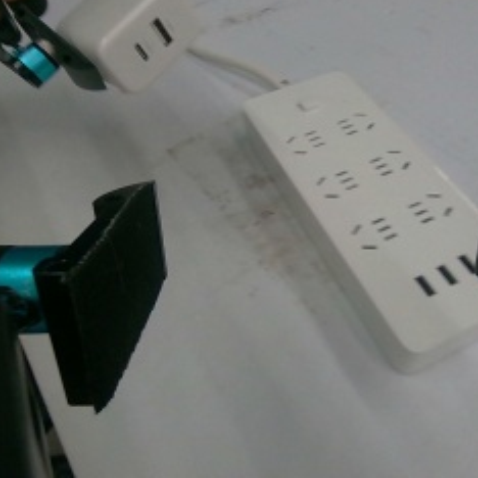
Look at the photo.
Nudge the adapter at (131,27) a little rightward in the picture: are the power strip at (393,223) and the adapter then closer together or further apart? closer together
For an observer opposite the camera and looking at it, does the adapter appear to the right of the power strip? yes
